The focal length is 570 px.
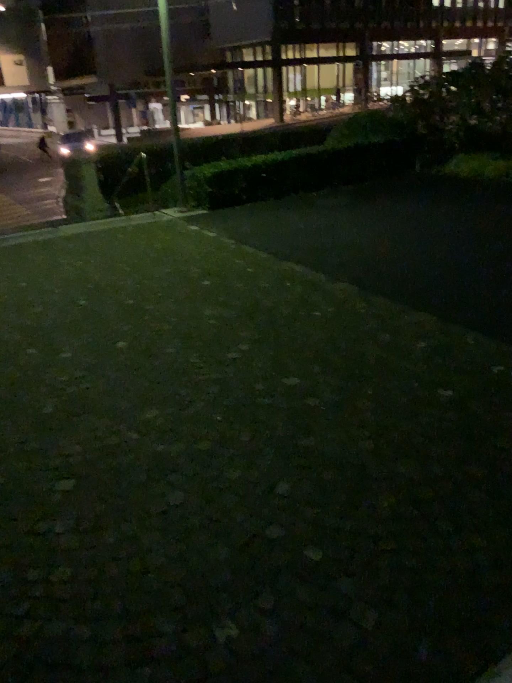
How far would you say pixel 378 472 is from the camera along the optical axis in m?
2.77

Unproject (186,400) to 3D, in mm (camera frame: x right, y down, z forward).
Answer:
(-431, 418, 3596)

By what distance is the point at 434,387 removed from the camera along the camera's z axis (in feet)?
11.5

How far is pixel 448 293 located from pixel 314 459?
103 inches

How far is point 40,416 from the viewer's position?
3.51 meters

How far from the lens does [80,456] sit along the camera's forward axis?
3.08 m

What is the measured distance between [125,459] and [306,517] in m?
1.07

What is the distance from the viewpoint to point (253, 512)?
258 centimetres

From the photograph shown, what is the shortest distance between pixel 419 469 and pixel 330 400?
2.66 ft

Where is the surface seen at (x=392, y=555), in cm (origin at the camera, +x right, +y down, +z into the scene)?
(55, 89, 229)

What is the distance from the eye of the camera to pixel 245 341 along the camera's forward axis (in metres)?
4.33

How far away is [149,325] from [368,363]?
191 cm

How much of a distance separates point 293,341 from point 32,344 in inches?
82.7

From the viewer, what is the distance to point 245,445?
310 cm

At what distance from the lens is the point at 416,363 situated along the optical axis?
3.80m

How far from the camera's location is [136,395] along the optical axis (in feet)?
12.2

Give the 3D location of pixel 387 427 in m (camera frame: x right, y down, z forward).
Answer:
(0.73, 0.51, 3.13)
